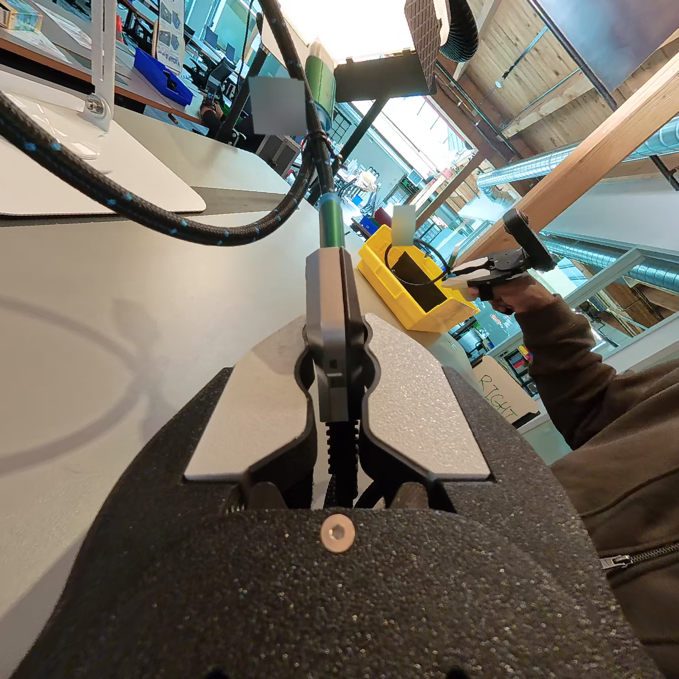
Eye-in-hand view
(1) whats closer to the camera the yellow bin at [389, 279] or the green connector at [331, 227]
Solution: the green connector
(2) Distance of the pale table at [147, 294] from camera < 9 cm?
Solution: no
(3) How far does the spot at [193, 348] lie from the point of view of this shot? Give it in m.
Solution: 0.190 m
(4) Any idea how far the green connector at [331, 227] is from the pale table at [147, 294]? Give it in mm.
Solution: 153 mm
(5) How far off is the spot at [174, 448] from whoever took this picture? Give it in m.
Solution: 0.068 m
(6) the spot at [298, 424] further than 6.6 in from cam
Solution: no
